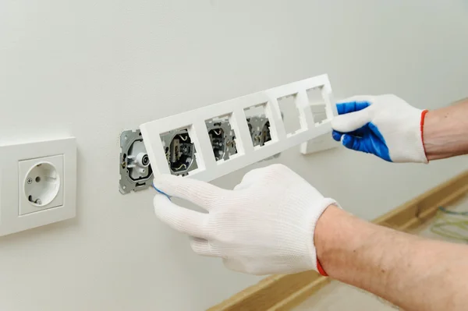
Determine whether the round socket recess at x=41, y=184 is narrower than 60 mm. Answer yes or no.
yes
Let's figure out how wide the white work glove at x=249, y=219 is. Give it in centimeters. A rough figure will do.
~10 cm
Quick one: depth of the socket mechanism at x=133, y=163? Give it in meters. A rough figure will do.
~0.64 m
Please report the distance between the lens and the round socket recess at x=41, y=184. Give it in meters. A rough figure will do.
~0.58 m
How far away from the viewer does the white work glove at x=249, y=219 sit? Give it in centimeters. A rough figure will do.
~56 cm
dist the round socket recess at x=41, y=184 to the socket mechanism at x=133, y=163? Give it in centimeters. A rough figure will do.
~10 cm
